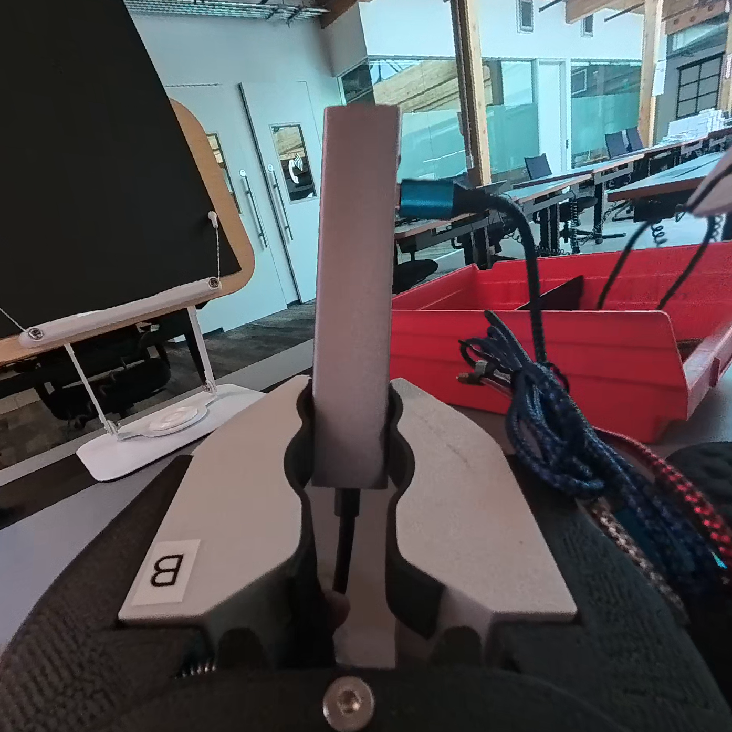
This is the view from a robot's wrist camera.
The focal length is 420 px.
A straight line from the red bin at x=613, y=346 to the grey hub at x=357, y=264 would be 252 mm long.
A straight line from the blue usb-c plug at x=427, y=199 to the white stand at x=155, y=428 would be 505 mm long.
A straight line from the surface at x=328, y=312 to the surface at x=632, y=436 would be 300 mm long.
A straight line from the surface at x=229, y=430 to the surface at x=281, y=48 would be 6231 mm long.
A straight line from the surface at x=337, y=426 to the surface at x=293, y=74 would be 6233 mm long.
